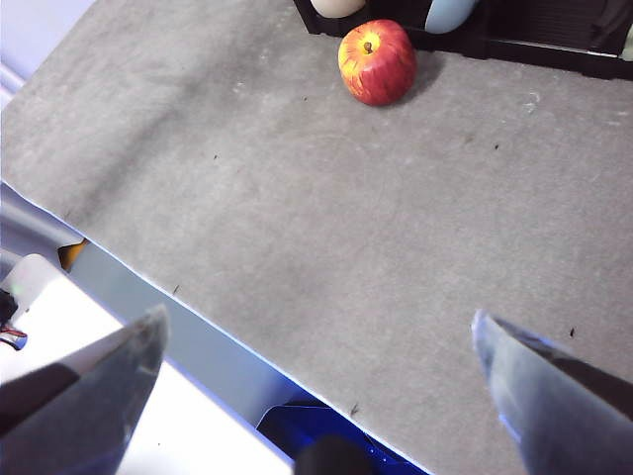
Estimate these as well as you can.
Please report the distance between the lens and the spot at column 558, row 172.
Close to 35.4 cm.
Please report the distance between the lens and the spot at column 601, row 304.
Close to 30.4 cm.
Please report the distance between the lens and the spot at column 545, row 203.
Close to 34.7 cm.
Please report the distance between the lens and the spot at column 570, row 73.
Close to 38.7 cm.
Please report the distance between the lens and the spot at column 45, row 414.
Close to 7.9 cm.
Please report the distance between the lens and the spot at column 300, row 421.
Close to 104.5 cm.
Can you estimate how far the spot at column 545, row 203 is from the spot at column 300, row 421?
The distance is about 86.5 cm.
